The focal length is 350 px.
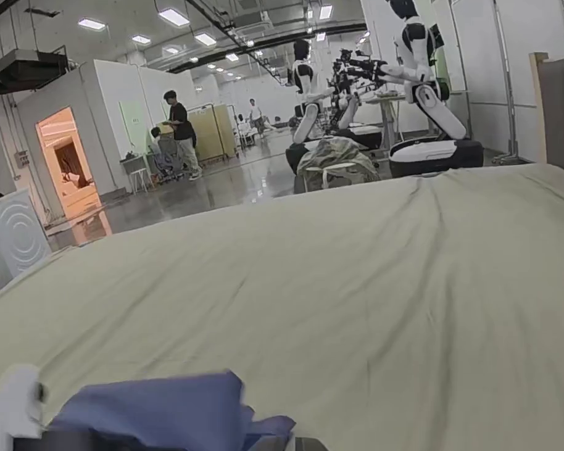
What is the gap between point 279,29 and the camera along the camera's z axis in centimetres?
798.0

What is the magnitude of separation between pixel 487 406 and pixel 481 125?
423.1 cm

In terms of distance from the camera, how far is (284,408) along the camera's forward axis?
0.949ft

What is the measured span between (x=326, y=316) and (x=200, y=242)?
1.656 ft

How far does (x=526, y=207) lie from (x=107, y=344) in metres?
0.829

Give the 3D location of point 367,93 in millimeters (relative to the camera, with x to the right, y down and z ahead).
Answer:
(1195, -1924, 4791)

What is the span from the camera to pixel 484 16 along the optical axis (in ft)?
9.297

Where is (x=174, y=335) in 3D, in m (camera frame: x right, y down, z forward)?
(-0.150, 0.148, 0.452)

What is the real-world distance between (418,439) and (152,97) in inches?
345.19

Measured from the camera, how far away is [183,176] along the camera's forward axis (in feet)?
23.872

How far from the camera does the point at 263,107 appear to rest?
7753 mm

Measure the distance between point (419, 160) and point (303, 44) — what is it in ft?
7.449

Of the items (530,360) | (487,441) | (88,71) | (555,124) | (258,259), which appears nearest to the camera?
(487,441)

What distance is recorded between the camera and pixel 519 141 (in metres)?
2.871

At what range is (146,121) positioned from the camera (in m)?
7.948

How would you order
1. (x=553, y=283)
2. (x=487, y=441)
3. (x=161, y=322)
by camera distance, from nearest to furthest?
1. (x=487, y=441)
2. (x=553, y=283)
3. (x=161, y=322)

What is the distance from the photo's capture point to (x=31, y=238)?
8.492 ft

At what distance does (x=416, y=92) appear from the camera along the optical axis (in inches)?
95.78

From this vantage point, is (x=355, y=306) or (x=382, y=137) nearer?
(x=355, y=306)

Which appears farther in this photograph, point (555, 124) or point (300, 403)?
point (555, 124)

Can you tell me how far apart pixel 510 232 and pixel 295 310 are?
0.412 metres

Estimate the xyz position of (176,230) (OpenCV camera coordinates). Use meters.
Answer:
(-0.320, 0.009, 1.045)
